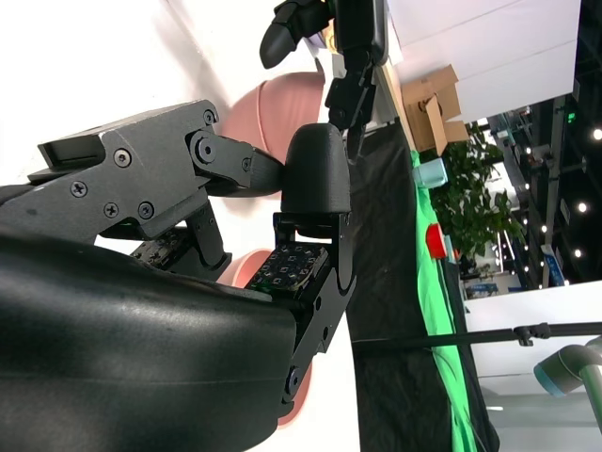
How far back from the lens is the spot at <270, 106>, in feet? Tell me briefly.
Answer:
Close to 1.1 feet.
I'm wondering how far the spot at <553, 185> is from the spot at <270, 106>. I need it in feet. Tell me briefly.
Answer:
Close to 15.6 feet.
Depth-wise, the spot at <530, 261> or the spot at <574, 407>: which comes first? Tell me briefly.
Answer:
Closer: the spot at <574, 407>
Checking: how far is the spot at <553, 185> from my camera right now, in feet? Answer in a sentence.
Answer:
That's 13.6 feet.
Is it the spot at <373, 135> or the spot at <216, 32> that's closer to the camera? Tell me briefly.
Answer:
The spot at <216, 32>, I think.
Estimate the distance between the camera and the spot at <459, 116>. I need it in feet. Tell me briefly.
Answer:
Maybe 7.9 feet.
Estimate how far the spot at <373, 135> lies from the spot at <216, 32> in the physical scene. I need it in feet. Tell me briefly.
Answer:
Just about 2.8 feet.
